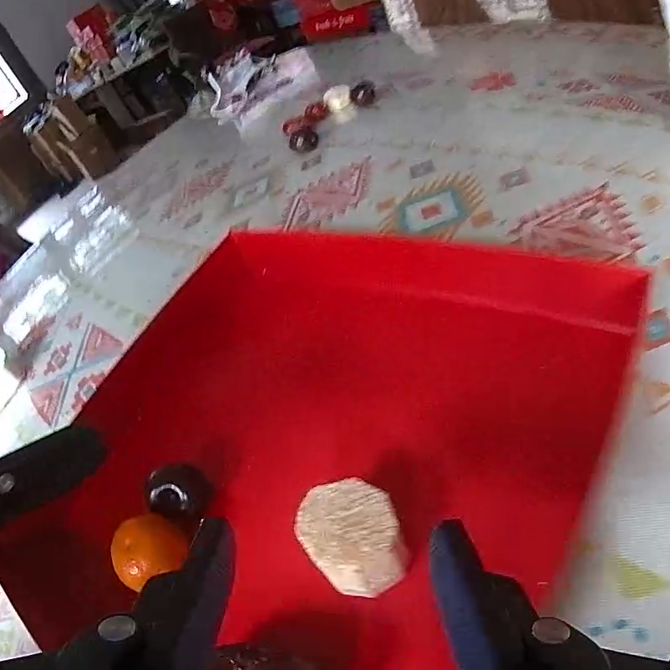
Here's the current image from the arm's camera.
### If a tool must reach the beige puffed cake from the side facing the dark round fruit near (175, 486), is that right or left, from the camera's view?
Left.

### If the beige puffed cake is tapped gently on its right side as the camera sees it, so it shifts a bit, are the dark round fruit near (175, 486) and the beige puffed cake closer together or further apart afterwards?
Closer together.

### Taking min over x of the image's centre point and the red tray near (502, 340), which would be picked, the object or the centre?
The centre.

